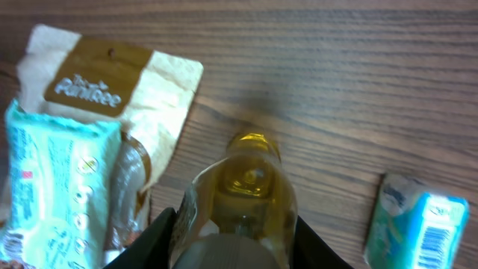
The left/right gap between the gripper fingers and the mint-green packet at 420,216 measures 11 centimetres to the right.
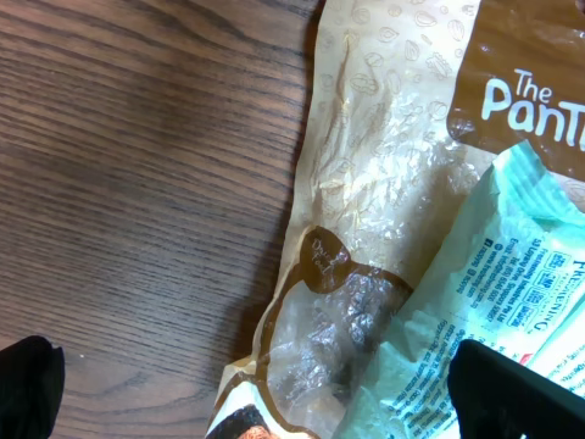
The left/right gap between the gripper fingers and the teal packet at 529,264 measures 7 centimetres to the right.
